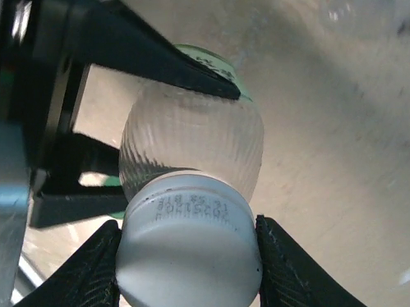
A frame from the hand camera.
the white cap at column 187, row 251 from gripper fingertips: 18 mm
